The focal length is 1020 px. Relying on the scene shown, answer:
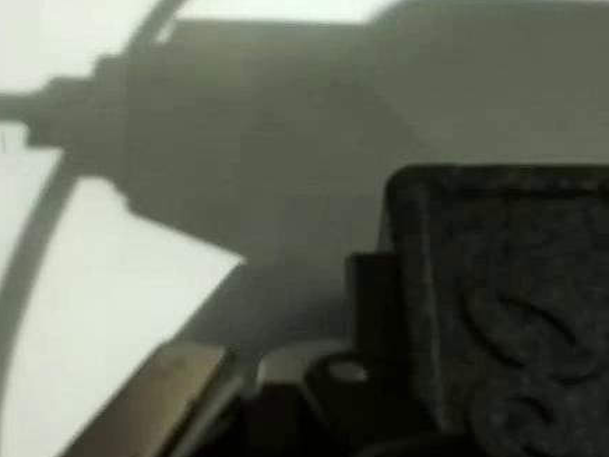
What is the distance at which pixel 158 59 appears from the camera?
0.867ft

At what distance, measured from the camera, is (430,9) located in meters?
0.31

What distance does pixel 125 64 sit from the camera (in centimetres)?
25.9

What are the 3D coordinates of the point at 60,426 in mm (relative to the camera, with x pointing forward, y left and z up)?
(182, 42, -34)

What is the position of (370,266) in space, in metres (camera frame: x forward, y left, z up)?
(0.154, -0.010, -0.006)

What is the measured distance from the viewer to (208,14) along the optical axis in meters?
0.28

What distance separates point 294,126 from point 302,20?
49 millimetres

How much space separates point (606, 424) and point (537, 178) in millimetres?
44

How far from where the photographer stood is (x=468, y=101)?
278mm

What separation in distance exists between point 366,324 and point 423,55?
16.9 centimetres

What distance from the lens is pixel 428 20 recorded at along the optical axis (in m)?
0.30

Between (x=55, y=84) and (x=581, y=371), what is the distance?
0.15 meters

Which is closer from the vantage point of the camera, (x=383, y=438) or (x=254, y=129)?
(x=383, y=438)

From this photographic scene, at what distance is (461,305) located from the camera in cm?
15.0

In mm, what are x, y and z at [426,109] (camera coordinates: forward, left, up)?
(272, -33, 32)

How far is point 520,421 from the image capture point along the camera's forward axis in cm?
13.8

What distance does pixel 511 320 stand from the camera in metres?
0.15

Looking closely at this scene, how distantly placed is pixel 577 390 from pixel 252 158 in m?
0.12

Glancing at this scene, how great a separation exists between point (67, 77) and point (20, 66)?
1.2cm
